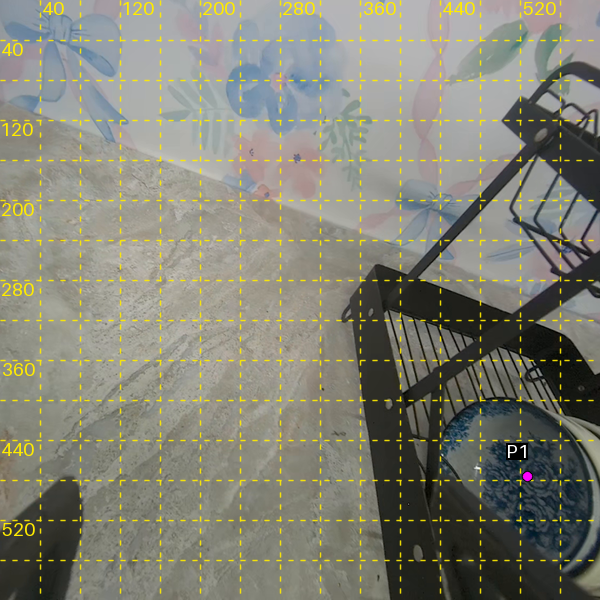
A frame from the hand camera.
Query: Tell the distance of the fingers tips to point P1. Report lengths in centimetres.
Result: 30.6 centimetres
